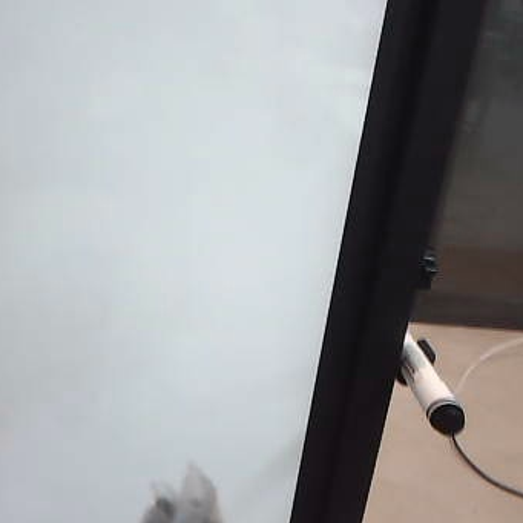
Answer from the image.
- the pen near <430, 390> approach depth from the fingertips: 17 cm
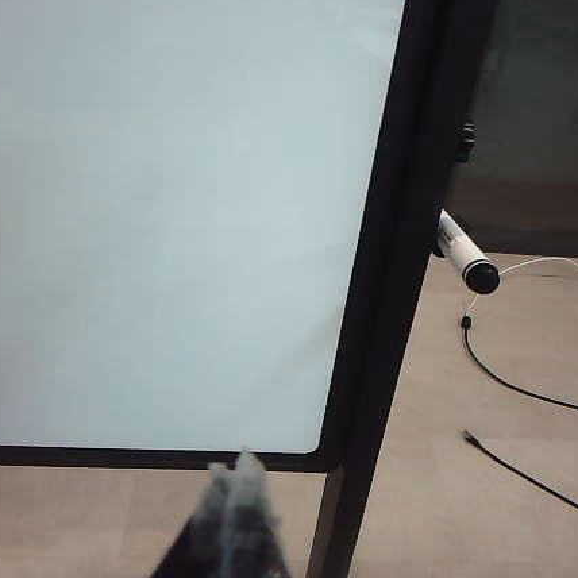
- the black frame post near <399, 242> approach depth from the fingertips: 21 cm
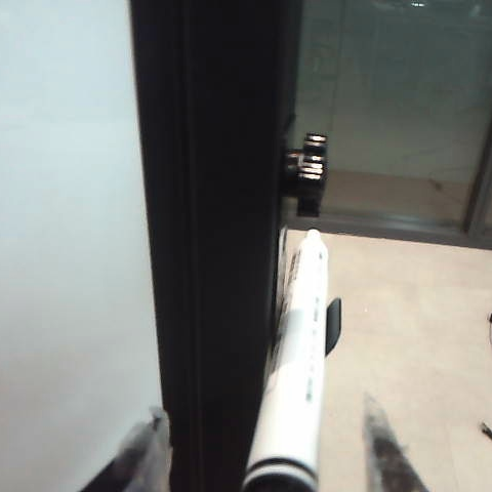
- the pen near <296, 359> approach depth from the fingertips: 3 cm
